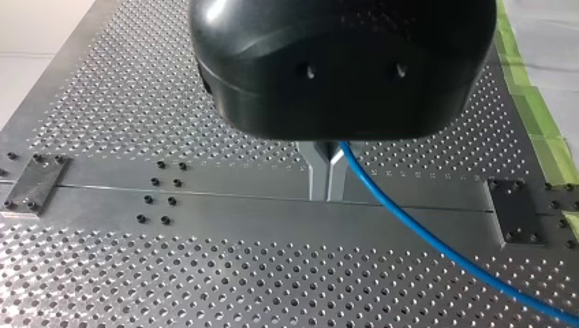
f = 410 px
In camera coordinates, the spot at <463, 182> has a depth of 22.3 inches.
The segment joining the spot at <563, 88> and the spot at <463, 182> has a length of 12.0 inches.
The real-world distance between the spot at <152, 268> and the spot at <254, 179> is approximately 6.8 inches.
Between the spot at <254, 179> and the spot at <563, 88>, the one that lies farther from the camera is the spot at <563, 88>.
Looking through the camera, the spot at <120, 237> is about 19.9 inches away.
The spot at <462, 268> has a depth from the camera of 19.1 inches.
